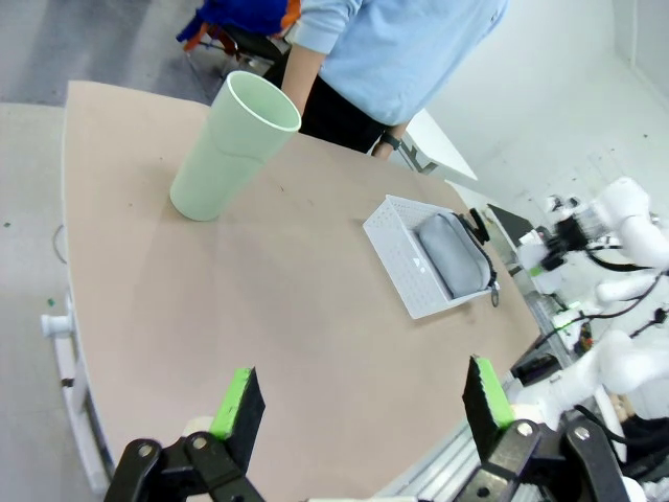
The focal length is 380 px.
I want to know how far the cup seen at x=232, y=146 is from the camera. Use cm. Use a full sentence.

The estimated depth of the cup seen at x=232, y=146 from the camera is 34.2 cm.

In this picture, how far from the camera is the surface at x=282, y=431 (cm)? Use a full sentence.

The distance between the lens and the surface at x=282, y=431 is 34.1 cm.

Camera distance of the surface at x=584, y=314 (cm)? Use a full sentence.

The camera sees the surface at x=584, y=314 at a depth of 167.0 cm.

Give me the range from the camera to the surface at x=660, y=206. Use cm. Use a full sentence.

From where the picture was taken, the surface at x=660, y=206 is about 246.1 cm away.

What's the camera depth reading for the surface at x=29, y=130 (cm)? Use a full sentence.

The distance between the lens and the surface at x=29, y=130 is 112.9 cm.

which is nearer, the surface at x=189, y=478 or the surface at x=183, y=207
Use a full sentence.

Measured from the camera, the closer of the surface at x=189, y=478 and the surface at x=183, y=207 is the surface at x=189, y=478.

